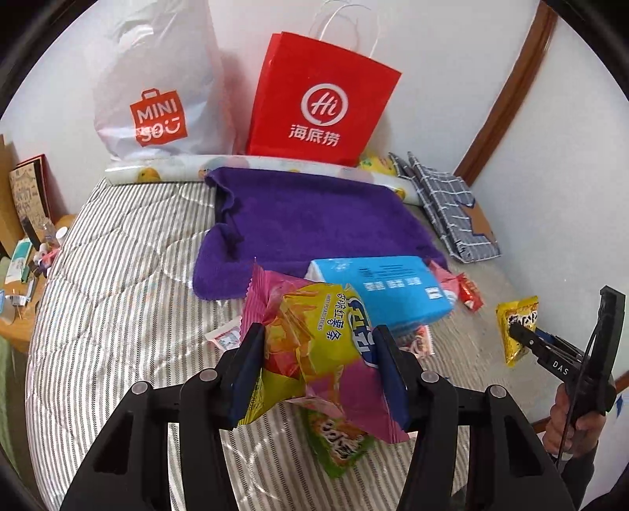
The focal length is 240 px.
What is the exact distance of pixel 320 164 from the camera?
415mm

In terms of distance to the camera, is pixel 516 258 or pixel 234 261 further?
pixel 516 258

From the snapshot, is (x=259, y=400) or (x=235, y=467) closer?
(x=259, y=400)

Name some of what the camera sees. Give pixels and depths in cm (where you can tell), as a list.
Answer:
- red paper bag (319, 102): 35.5 cm
- cluttered wooden bedside table (22, 288)
- white Miniso bag (157, 87)
- striped bed (118, 283): 19.9 cm
- rolled mat (165, 171): 30.4 cm
- purple towel (315, 220): 36.8 cm

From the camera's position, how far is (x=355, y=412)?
9.0 centimetres

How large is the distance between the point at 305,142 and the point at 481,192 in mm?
620

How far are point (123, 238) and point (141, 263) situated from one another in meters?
0.059

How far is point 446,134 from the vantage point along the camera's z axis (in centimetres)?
57.9

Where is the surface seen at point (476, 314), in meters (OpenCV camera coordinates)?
(0.273, 0.081, 0.354)

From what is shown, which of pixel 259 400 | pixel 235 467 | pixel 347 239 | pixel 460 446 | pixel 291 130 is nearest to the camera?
pixel 259 400

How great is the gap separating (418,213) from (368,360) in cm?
51.4

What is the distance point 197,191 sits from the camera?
33.9 centimetres

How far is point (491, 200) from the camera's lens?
2.038ft

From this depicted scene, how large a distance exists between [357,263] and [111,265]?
286 mm

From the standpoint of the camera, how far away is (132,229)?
0.250 metres

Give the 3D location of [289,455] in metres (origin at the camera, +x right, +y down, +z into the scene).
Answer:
(-0.025, 0.155, 0.155)

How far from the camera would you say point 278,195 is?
14.97 inches

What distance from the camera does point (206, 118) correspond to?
29.5 centimetres
